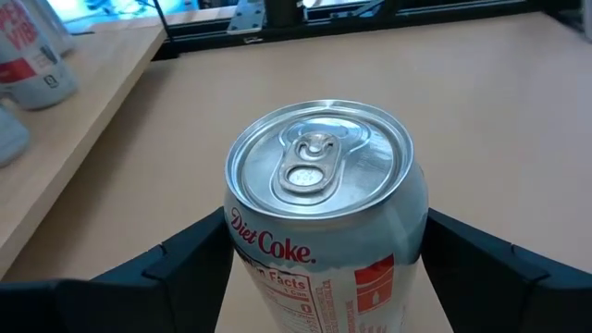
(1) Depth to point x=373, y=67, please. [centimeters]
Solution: roughly 35.9 cm
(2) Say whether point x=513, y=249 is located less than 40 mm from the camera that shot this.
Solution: no
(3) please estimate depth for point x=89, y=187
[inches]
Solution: roughly 10.7 in
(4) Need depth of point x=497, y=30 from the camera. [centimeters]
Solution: roughly 38.6 cm
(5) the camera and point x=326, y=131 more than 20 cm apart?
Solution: no
